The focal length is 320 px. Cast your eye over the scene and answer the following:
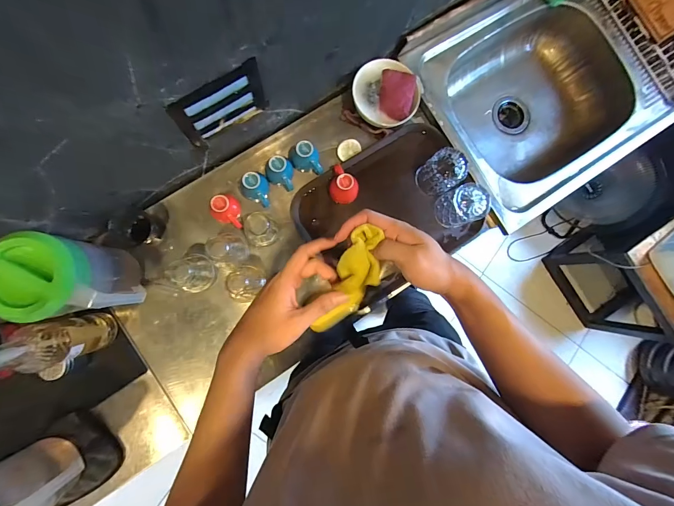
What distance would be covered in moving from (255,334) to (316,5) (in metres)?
0.472

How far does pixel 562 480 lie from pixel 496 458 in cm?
3.6

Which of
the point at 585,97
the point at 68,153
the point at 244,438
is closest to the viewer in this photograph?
the point at 244,438

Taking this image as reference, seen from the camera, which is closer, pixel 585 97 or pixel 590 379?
pixel 585 97

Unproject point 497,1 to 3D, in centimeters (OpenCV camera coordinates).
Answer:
(38.3, -59.8, 76.6)

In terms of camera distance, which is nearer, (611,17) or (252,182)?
(252,182)

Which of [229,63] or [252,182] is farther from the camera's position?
[252,182]

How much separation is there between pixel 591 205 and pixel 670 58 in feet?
2.206

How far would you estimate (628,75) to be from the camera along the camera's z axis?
2.675 ft

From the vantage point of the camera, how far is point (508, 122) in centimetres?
92.9

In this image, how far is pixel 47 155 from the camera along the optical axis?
1.395 feet

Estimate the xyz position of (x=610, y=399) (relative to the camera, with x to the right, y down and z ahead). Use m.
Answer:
(1.304, 0.698, 1.535)

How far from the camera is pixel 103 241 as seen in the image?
67.6cm

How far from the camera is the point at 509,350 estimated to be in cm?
35.7

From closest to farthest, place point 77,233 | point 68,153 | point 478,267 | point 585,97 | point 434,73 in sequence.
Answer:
point 68,153 → point 77,233 → point 434,73 → point 585,97 → point 478,267

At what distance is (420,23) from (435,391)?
71.5 centimetres

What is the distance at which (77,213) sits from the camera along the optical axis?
56.0 cm

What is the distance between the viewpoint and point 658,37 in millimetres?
777

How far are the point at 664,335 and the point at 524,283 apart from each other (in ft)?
1.653

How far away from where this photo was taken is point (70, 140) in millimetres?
428

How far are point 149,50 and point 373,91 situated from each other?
46.1cm

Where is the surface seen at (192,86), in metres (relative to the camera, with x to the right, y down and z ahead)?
(-0.205, -0.237, 0.459)

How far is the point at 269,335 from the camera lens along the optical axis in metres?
0.364
